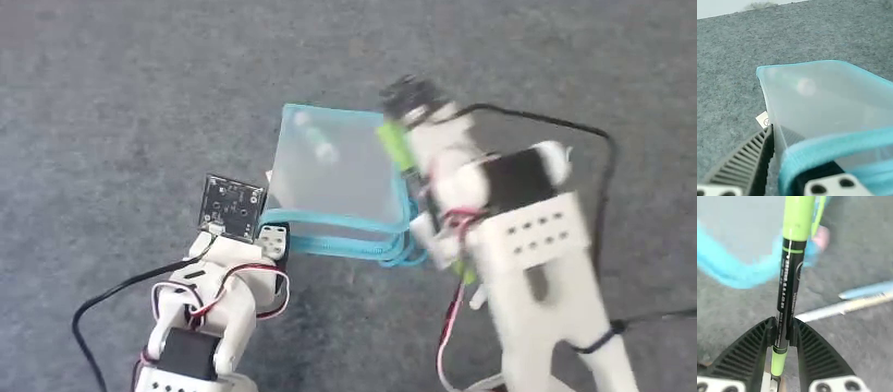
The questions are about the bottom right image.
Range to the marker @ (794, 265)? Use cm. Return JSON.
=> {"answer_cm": 9.8}
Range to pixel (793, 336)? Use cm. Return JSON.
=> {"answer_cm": 11.8}
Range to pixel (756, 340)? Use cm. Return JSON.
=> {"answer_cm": 10.5}
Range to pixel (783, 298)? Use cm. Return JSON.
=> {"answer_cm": 11.1}
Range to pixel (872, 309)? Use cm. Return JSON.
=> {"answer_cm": 25.8}
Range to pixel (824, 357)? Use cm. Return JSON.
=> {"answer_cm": 9.4}
